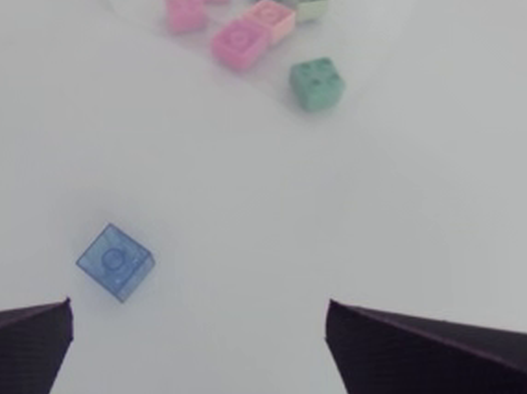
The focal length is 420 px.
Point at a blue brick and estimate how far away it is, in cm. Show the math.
Position in the image: (115, 262)
Edge pixels: (93, 242), (140, 281)
Apparent span = sqrt((140 - 93)^2 + (281 - 242)^2) = 61 px
Actual span: about 3.5 cm
Distance = focal length * actual span / apparent span = 420 * 3.5 / 61 = 24.1 cm
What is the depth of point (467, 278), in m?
0.234
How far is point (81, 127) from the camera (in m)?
0.298
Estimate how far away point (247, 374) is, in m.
0.217
